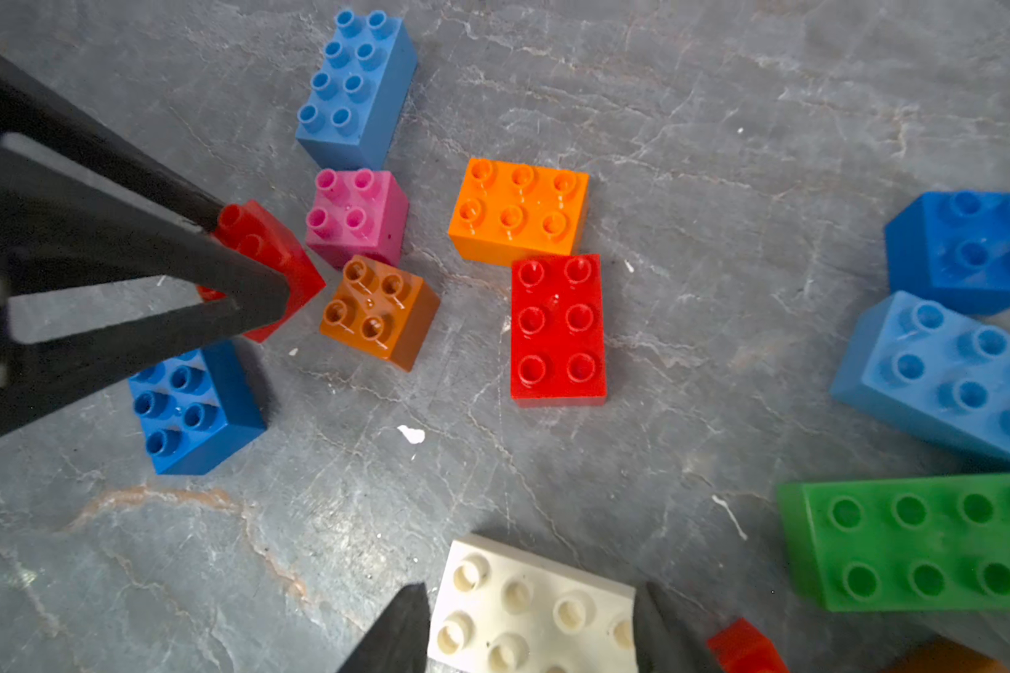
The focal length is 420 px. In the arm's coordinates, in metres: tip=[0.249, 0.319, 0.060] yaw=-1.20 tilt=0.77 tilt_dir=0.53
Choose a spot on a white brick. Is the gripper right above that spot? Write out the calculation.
White brick: at (530, 632)
Going straight down, the gripper lands at: (545, 580)
Offset right in the image ≈ -0.005 m
Offset up in the image ≈ -0.013 m
Image right, in the arm's axes = (cos(yaw), sin(yaw)) = (cos(-1.20), sin(-1.20)) = (0.362, -0.932)
Image up, in the arm's axes = (-sin(yaw), cos(yaw)) = (0.932, 0.362)
Move = offset right × image right + offset up × image up = -0.005 × (0.362, -0.932) + (-0.013) × (0.932, 0.362) = (-0.014, 0.000) m
Target = tip + move = (0.249, 0.319) + (-0.014, 0.000) = (0.235, 0.319) m
Length of the move = √((-0.014)² + 0.000²) = 0.014 m
Lined up (within 0.02 m)? 0.014 < 0.02, so yes
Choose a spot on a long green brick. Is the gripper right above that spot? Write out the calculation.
Long green brick: at (935, 545)
Going straight down, the gripper lands at: (545, 580)
Offset right in the image ≈ 0.104 m
Offset up in the image ≈ 0.012 m
Image right, in the arm's axes = (cos(yaw), sin(yaw)) = (cos(-1.20), sin(-1.20)) = (0.362, -0.932)
Image up, in the arm's axes = (-sin(yaw), cos(yaw)) = (0.932, 0.362)
Move = offset right × image right + offset up × image up = 0.104 × (0.362, -0.932) + 0.012 × (0.932, 0.362) = (0.049, -0.093) m
Target = tip + move = (0.249, 0.319) + (0.049, -0.093) = (0.298, 0.226) m
Length of the move = √(0.049² + (-0.093)²) = 0.105 m
Lined up (within 0.02 m)? 0.105 ≥ 0.02, so no
